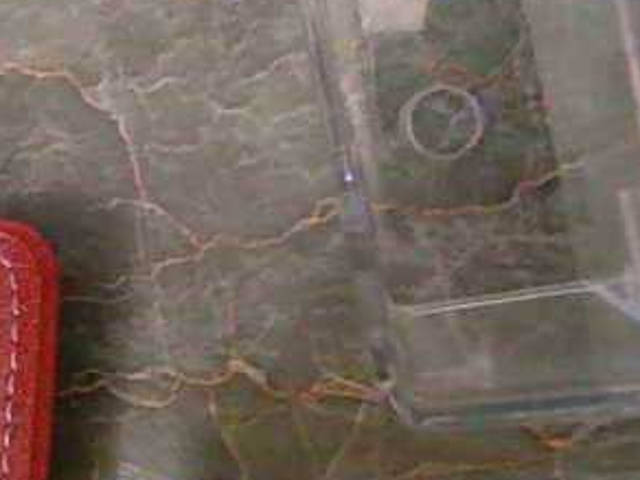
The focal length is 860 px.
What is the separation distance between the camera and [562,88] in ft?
0.270

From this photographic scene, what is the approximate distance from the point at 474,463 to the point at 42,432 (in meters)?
0.047

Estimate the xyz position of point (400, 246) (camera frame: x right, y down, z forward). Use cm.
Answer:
(0.8, 0.1, 8.8)

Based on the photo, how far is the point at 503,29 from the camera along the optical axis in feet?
0.271

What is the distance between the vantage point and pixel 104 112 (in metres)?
0.092

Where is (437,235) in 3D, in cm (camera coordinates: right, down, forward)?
(1.1, 0.0, 8.7)

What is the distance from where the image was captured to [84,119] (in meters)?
0.092

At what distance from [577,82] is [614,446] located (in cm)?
3.5

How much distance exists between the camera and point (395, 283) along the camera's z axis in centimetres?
8.8

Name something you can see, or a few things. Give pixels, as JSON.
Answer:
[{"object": "clear tray", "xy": [533, 84]}]

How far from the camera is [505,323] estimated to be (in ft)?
0.286

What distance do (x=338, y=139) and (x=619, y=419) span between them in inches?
1.50

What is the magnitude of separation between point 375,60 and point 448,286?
23 mm

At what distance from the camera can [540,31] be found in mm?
82

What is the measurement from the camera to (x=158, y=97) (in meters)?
0.090
